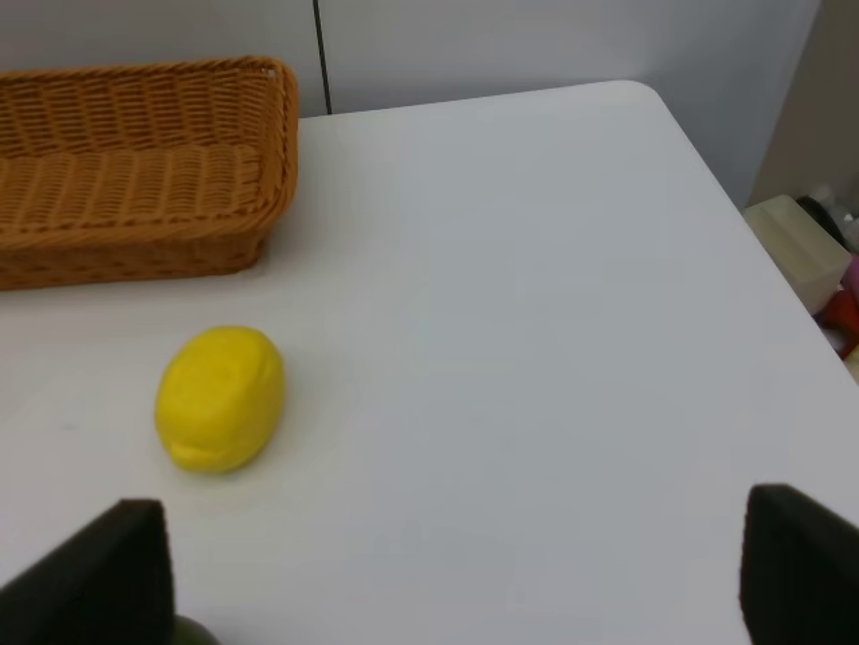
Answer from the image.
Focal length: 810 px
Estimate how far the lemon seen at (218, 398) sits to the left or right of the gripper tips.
10.7 centimeters to the left.
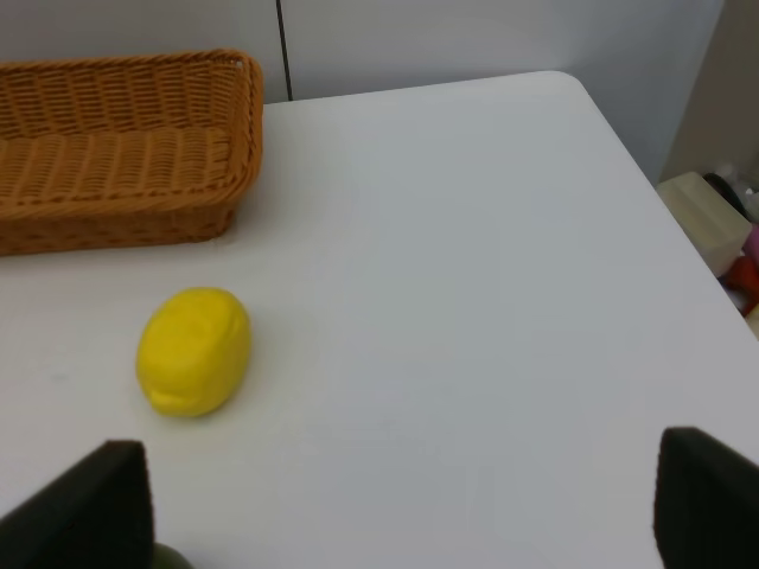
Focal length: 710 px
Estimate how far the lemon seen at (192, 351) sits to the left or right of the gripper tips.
10.7 centimeters to the left.
